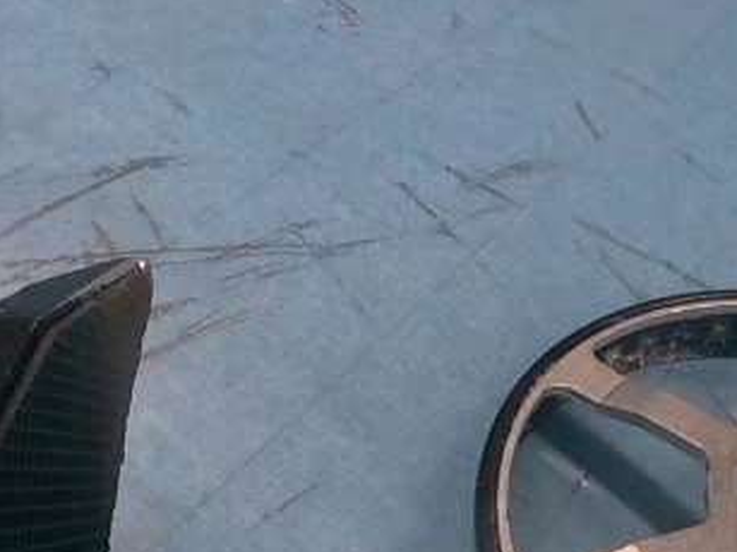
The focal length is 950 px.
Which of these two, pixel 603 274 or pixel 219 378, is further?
pixel 603 274

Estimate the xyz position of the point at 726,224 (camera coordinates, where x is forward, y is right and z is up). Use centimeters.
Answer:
(18.2, 6.9, 1.0)

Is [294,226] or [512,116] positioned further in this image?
[512,116]

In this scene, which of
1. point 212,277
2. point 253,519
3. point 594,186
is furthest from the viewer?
point 594,186

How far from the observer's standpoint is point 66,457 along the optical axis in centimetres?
7.9

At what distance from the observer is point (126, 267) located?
0.097m

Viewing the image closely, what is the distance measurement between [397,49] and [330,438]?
9.1 cm

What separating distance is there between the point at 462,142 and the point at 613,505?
74 mm

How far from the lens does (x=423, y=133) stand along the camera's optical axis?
18.4cm

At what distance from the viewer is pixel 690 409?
5.03 inches

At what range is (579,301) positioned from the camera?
0.165 meters

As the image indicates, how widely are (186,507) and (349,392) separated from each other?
0.098 ft

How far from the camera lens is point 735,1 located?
229 millimetres

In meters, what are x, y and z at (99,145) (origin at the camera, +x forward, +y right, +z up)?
(0.170, -0.049, 0.024)

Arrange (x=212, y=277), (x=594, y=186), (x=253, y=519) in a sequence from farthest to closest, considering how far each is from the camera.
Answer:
(x=594, y=186)
(x=212, y=277)
(x=253, y=519)

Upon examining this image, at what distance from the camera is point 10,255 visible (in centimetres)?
15.3

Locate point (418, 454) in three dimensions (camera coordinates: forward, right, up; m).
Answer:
(0.143, 0.007, -0.026)

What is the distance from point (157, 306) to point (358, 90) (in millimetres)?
65

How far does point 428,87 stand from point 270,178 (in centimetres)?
4.2

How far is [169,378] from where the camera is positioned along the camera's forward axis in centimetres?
14.4

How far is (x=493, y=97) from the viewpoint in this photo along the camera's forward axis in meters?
0.193

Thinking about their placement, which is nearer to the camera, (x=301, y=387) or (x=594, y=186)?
(x=301, y=387)

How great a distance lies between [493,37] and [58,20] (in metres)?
0.092
